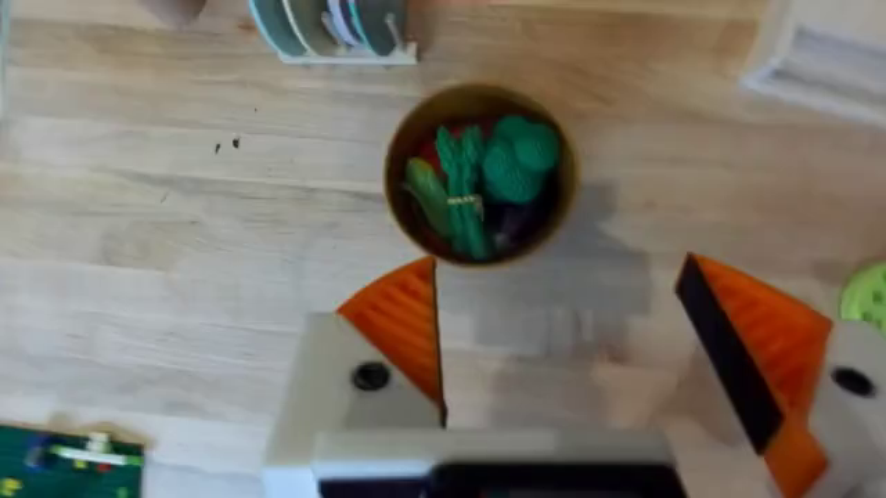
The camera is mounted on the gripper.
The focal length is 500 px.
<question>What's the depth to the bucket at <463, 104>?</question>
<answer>Roughly 38.5 cm.</answer>
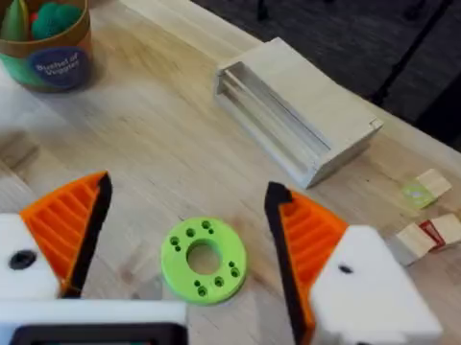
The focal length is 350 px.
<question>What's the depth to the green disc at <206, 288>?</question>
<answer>Roughly 34.3 cm.</answer>
